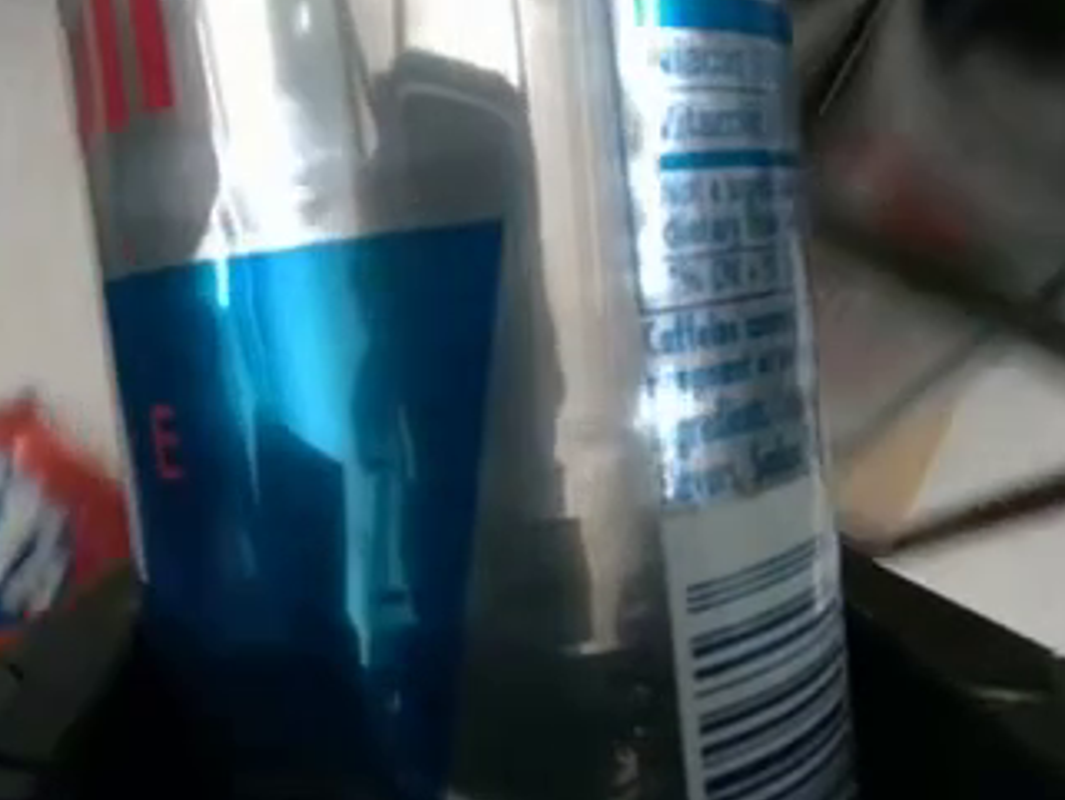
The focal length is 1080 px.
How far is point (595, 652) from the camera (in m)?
0.066
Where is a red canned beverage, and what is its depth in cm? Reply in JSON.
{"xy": [1, 529], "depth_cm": 27.4}
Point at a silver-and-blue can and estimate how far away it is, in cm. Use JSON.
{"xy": [429, 31], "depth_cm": 6.4}
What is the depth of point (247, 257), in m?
0.067
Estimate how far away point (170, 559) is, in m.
0.073
